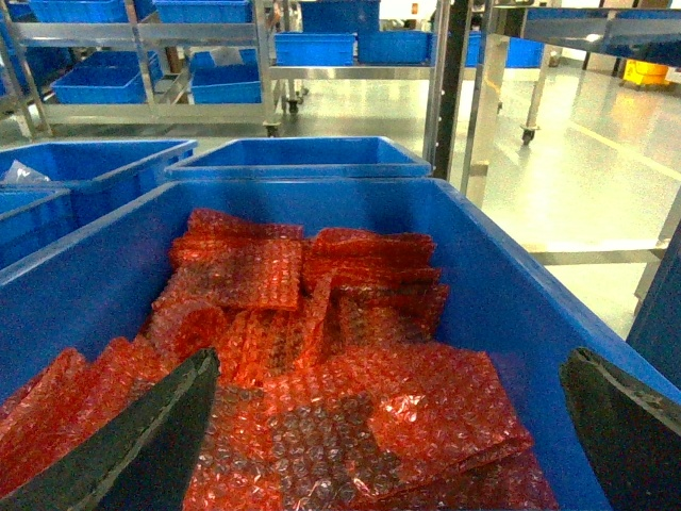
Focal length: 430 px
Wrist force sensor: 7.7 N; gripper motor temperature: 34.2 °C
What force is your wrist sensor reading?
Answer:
7.7 N
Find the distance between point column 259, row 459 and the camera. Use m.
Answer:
about 0.231m
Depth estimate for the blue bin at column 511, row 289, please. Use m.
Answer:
about 0.287m
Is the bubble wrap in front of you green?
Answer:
No, the bubble wrap is red.
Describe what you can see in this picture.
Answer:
A large blue bin holding red bubble wrap sits between your dark gripper fingers, with more blue bins, metal shelving and a pale floor behind it.
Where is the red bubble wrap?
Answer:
The red bubble wrap is inside the large blue bin in front of you.
